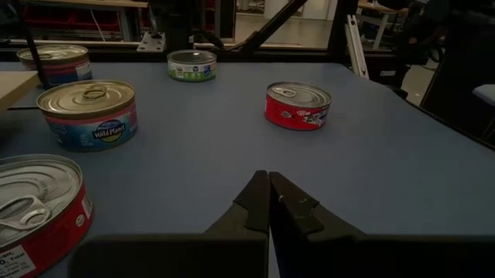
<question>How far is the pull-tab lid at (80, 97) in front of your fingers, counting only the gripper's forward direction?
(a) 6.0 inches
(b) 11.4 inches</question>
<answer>a</answer>
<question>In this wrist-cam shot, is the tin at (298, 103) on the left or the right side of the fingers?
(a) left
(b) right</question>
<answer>b</answer>
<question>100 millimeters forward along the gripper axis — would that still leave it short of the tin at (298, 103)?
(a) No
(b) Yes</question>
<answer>b</answer>
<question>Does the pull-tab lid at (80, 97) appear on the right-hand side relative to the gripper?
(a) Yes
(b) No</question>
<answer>b</answer>
